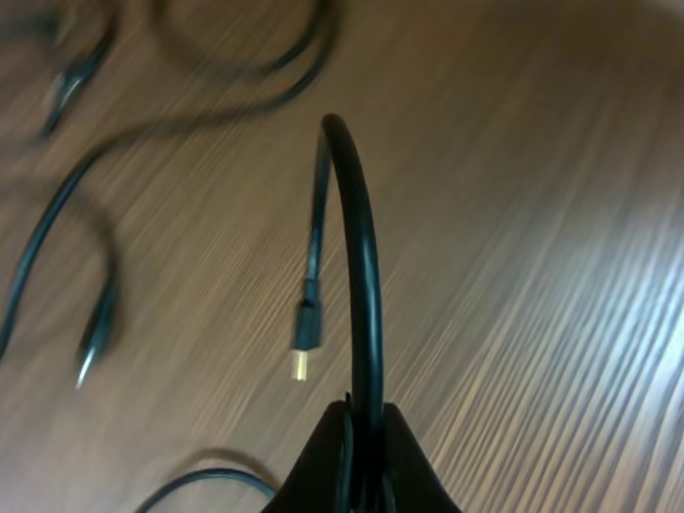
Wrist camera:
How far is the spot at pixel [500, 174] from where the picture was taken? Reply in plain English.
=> The estimated depth of the spot at pixel [500, 174] from the camera is 34 cm.
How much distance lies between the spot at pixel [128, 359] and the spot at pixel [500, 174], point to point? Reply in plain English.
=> The spot at pixel [128, 359] and the spot at pixel [500, 174] are 29 cm apart.
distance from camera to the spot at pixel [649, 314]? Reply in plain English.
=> The camera's distance to the spot at pixel [649, 314] comes out to 31 cm.
